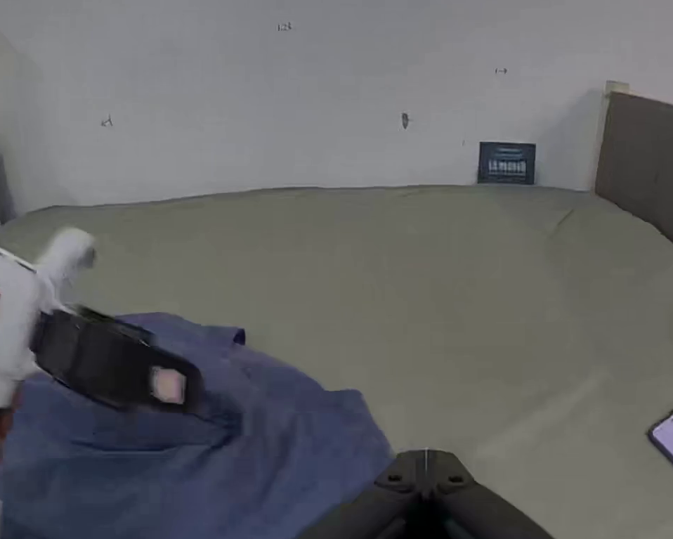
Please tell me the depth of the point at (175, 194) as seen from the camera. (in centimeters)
125 cm.
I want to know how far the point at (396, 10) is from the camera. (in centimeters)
93 cm.
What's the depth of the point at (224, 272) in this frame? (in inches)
28 in.
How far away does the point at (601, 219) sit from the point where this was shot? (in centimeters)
74 cm.
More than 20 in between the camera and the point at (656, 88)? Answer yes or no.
Yes.
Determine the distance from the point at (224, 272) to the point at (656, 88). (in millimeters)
1317 mm.
